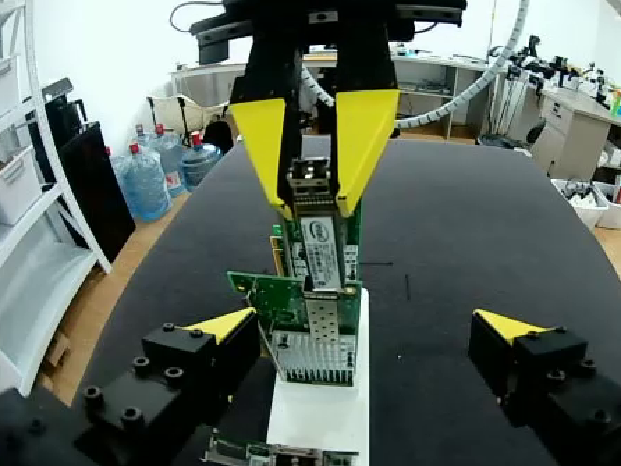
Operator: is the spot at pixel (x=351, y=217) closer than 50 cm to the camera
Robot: Yes.
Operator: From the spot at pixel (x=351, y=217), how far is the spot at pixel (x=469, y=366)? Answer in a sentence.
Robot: It's about 18 cm.
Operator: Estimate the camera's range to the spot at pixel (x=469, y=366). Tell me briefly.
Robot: About 22 cm from the camera.
